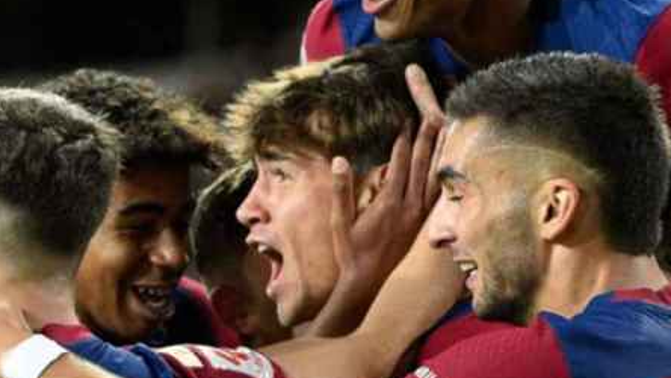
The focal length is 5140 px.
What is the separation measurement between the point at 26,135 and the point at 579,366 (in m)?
0.97

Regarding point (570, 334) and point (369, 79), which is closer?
point (570, 334)

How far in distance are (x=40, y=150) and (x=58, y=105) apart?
0.82 feet

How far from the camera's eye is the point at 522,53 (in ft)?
30.7

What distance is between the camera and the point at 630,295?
309 inches

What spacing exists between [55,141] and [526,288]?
76 cm

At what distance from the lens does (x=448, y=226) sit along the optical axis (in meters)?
8.10

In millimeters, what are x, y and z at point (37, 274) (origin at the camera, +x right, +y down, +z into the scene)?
(-460, 132, 7927)

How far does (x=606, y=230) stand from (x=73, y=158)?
0.83 meters

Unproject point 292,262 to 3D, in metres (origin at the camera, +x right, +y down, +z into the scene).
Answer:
(-0.08, 0.13, 9.10)

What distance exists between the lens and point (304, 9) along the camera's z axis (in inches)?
1863

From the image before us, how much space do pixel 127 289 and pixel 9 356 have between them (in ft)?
6.39

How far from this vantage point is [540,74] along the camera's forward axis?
8007 mm

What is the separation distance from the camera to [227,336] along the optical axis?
10062mm

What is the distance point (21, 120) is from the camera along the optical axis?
7.95 meters

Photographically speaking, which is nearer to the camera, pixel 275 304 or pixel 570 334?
pixel 570 334

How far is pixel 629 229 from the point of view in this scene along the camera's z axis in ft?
25.9

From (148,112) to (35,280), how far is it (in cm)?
170

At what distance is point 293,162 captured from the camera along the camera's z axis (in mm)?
9126

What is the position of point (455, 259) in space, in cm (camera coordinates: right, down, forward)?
(19, 11, 832)

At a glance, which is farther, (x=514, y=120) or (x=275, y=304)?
(x=275, y=304)
